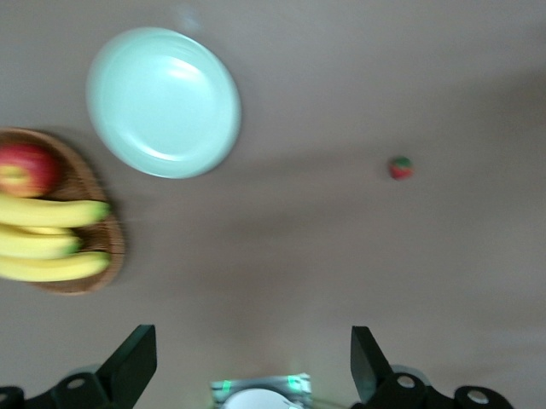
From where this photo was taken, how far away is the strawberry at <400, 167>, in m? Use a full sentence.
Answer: The distance from the camera to the strawberry at <400, 167> is 0.503 m.
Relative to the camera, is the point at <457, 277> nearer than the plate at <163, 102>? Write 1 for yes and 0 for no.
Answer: 0
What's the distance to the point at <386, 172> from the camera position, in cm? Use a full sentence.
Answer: From the lens, the point at <386, 172> is about 51.2 cm away.
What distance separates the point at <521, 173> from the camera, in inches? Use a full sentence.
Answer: The distance from the camera to the point at <521, 173> is 20.2 in.
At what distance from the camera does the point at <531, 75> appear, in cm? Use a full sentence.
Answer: The estimated depth of the point at <531, 75> from the camera is 46.4 cm.
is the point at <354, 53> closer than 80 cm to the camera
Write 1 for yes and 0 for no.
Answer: 1
